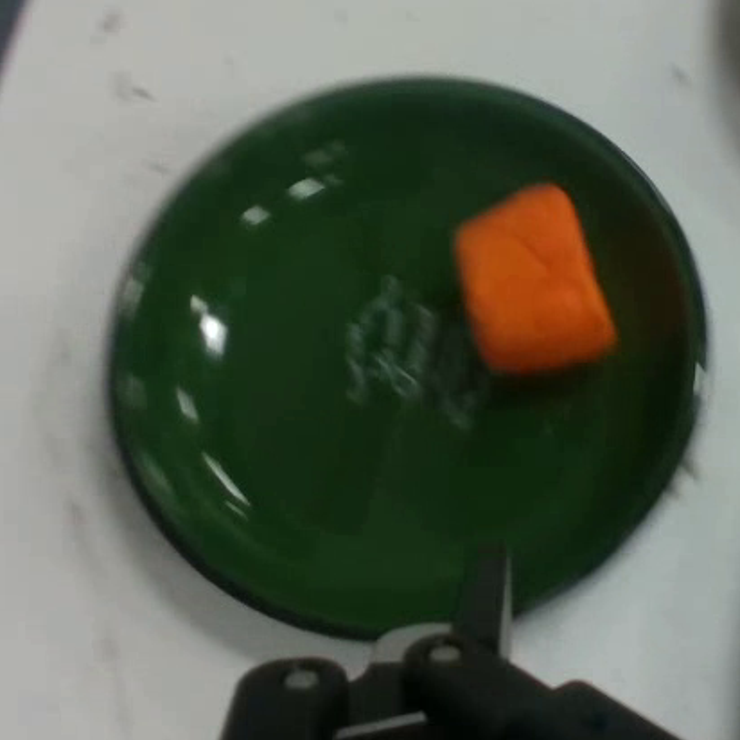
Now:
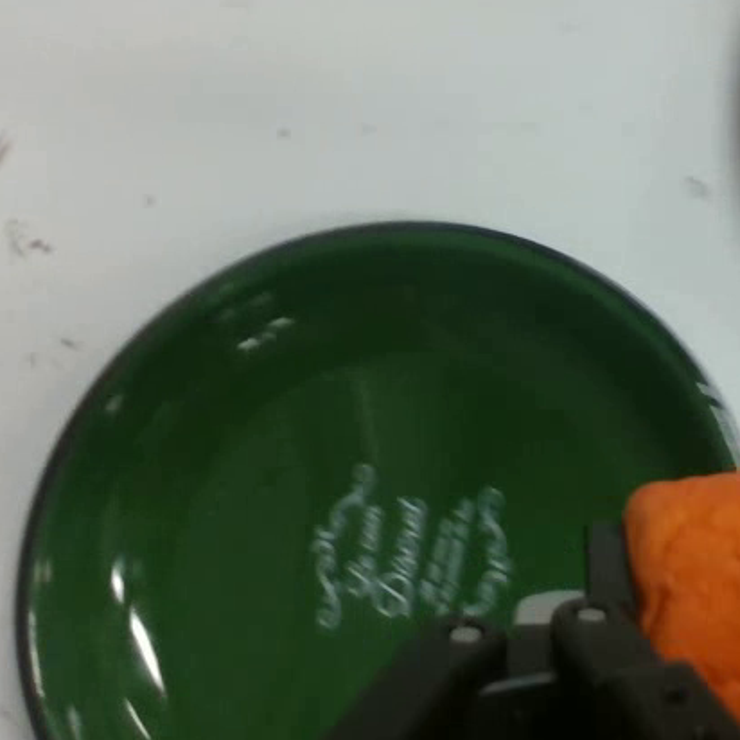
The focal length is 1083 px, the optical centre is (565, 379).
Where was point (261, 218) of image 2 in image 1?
[320, 84]
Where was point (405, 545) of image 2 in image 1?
[420, 341]
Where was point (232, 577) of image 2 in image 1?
[279, 355]
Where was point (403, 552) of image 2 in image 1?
[418, 347]
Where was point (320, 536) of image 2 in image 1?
[351, 329]
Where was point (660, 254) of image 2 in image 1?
[644, 127]
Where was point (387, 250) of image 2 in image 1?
[418, 103]
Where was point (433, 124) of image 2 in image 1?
[465, 17]
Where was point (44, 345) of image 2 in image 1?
[140, 173]
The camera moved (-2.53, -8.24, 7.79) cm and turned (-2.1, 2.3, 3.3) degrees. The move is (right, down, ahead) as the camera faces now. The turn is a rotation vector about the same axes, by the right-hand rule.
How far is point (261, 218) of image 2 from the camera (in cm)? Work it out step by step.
In image 1: (320, 84)
Lens distortion: small
With the camera's turn undone = (320, 84) rotated by (2.1, -2.3, -3.3) degrees = (253, 54)
Shift in y = 54 − 218 = -164 px
Pixels from centre = 54 − 379 = -325 px
Depth = (focal length × move down − pixels from centre × move ahead) / shift = (1083 × (-8.24) − (-325) × 7.79) / (-164) = (-8923.92 − (-2531.75)) / (-164) = -6392.17 / (-164) = 39.0 cm
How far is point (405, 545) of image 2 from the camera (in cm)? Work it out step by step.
In image 1: (420, 341)
Lens distortion: small
With the camera's turn undone = (420, 341) rotated by (2.1, -2.3, -3.3) degrees = (372, 311)
Shift in y = 311 − 545 = -234 px
Pixels from centre = 311 − 379 = -68 px
Depth = (focal length × move down − pixels from centre × move ahead) / shift = (1083 × (-8.24) − (-68) × 7.79) / (-234) = (-8923.92 − (-529.72)) / (-234) = -8394.2 / (-234) = 35.9 cm
